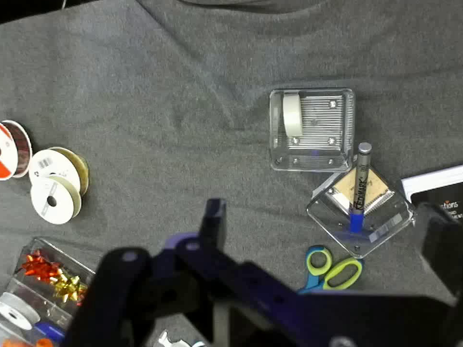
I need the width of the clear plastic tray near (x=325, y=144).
118 millimeters.
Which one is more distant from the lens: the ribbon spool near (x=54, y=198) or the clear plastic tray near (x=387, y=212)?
The ribbon spool.
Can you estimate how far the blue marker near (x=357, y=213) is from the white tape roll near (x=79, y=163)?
458 millimeters.
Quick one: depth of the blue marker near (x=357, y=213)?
501 millimeters.
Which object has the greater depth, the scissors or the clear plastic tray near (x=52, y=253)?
The clear plastic tray.
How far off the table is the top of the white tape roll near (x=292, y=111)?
36 millimeters.
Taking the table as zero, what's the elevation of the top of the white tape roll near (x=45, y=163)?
21 millimeters.
